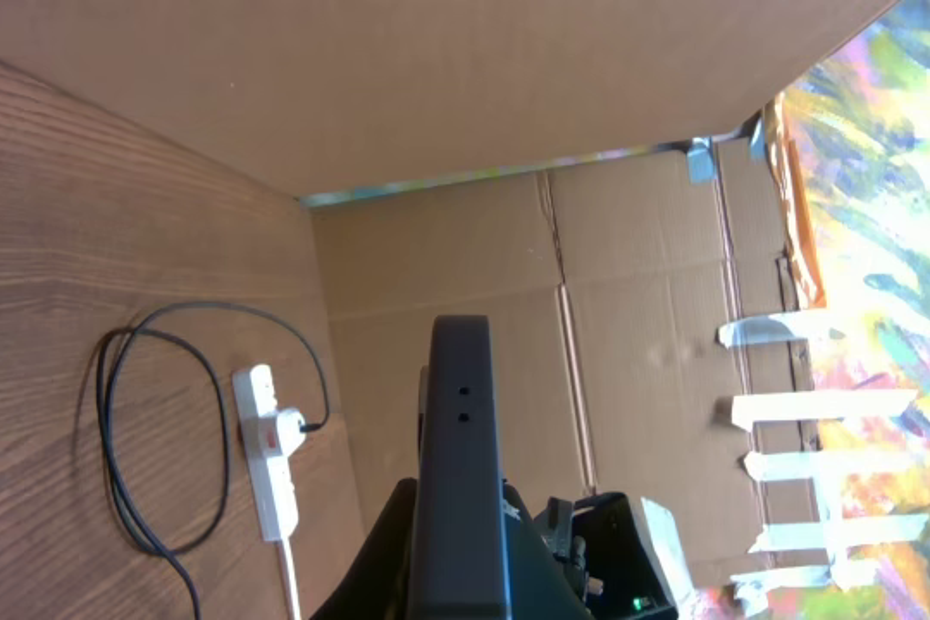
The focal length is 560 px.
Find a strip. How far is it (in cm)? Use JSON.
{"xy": [830, 403], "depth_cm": 99.1}
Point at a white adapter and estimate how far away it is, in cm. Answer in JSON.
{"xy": [271, 433], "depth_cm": 62.9}
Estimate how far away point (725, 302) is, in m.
0.995
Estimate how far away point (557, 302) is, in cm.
101.3
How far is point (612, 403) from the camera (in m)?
1.015
